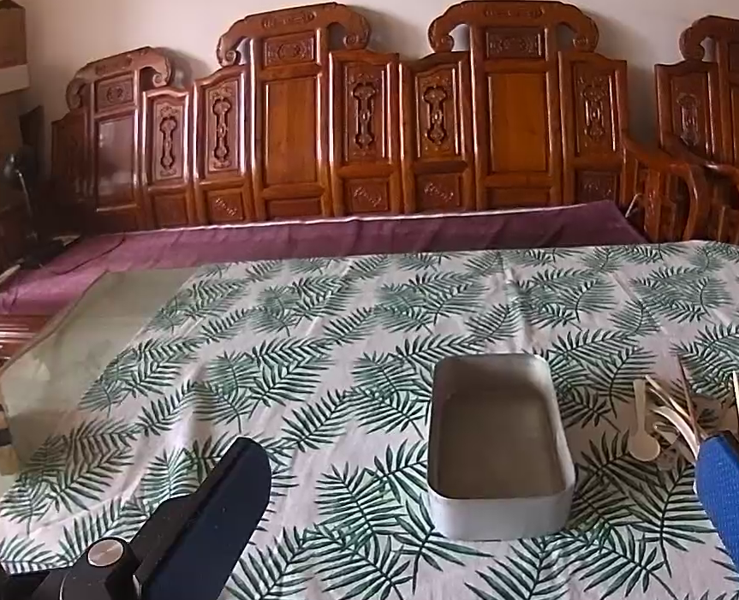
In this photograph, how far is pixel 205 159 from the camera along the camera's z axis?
1677 mm

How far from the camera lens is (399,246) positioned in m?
1.333

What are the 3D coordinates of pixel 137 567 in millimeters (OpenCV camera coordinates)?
(-43, 45, 77)

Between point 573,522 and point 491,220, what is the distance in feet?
3.662

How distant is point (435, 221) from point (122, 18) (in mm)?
1401

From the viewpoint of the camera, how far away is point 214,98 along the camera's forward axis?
162.9cm

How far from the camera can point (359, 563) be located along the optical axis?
1.315 ft

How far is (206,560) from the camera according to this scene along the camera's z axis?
0.092 m

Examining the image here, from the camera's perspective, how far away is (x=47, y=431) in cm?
59.7

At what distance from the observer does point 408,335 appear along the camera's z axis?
28.41 inches

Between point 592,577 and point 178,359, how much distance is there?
60.2cm

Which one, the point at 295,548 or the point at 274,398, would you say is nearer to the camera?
the point at 295,548

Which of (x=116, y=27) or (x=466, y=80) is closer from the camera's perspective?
(x=466, y=80)

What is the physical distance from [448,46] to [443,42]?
0.063ft

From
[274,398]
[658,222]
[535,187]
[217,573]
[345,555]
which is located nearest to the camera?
[217,573]

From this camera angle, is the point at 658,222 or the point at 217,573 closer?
the point at 217,573

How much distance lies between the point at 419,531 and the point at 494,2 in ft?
4.907

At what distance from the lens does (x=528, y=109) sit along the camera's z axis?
57.37 inches

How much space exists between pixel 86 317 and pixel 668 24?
177.3cm

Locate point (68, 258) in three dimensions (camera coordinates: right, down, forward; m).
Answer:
(-1.034, -0.132, 1.579)

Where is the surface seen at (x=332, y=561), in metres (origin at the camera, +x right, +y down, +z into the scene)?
(-0.040, 0.217, 0.406)

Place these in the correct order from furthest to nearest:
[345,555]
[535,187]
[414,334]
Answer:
[535,187] → [414,334] → [345,555]

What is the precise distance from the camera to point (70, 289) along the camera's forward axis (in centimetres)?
131.7
